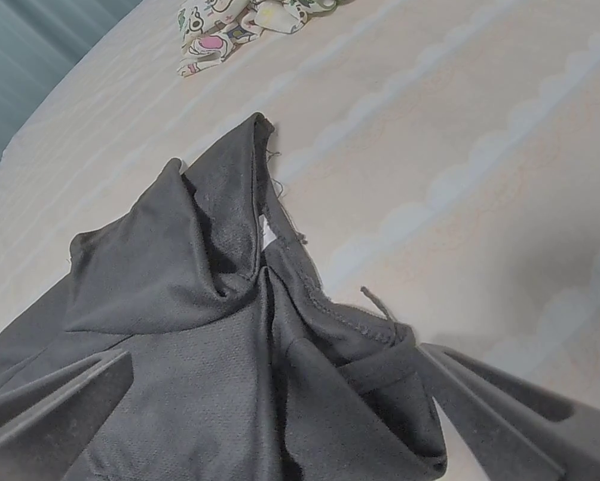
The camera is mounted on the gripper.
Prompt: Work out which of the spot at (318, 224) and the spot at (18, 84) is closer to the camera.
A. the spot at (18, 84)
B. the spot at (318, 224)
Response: B

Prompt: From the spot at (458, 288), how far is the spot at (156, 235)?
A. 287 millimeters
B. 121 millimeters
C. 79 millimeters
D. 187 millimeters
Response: D

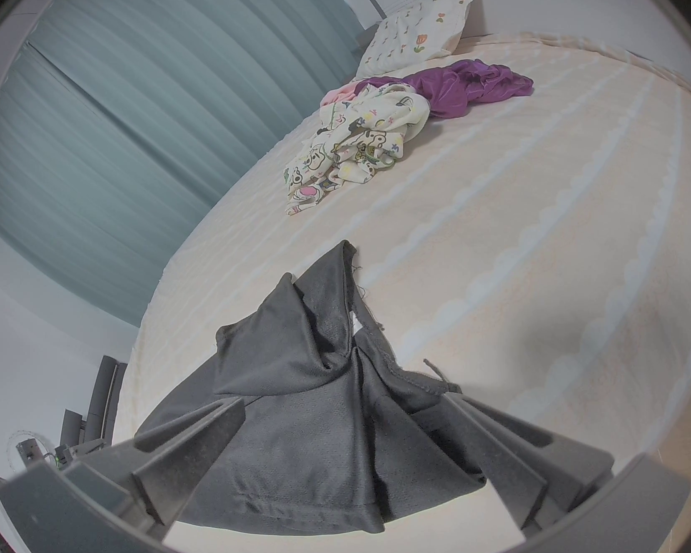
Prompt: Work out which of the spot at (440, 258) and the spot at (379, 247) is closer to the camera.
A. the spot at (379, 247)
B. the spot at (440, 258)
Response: B

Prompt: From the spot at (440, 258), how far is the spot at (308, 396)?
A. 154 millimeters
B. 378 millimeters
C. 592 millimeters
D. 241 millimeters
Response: A

